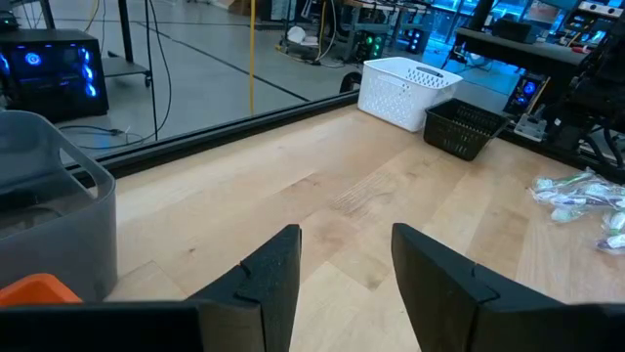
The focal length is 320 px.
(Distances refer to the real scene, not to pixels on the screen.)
Distance between pixel (381,229) and pixel (347,329) please
Answer:
They're about 4.8 in apart.
Tell me the distance from the viewpoint to pixel (337,187).
Answer:
14.6 in, roughly.
how far apart pixel (360,100) and pixel (22,275)
Answer:
Looks like 21.2 in.
Which sits further from the lens, pixel (347,329) or pixel (360,100)?
Answer:
Farther: pixel (360,100)
How far into the scene is pixel (322,254), counting from the camera?
Answer:
It's about 10.9 in away.
Tell me the distance from the camera to pixel (17,218).
Answer:
Estimated at 9.5 in.
Could you work out the distance between pixel (337,187) and pixel (322,254)?
Answer:
Roughly 4.4 in.
